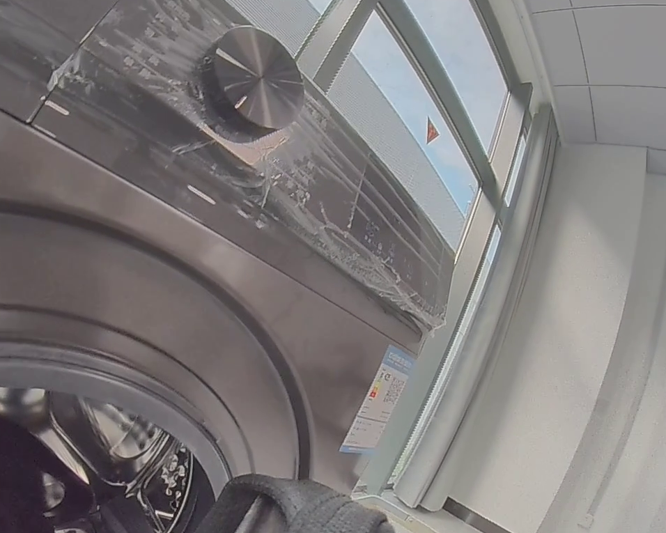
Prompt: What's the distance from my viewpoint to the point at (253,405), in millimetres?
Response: about 244 mm

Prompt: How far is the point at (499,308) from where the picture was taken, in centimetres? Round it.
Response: about 209 cm

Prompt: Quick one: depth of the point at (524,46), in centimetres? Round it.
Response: about 210 cm

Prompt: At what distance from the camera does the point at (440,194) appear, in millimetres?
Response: about 1930 mm

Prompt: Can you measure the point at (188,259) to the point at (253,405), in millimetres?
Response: about 122 mm

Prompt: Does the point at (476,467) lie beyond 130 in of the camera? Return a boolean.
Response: false

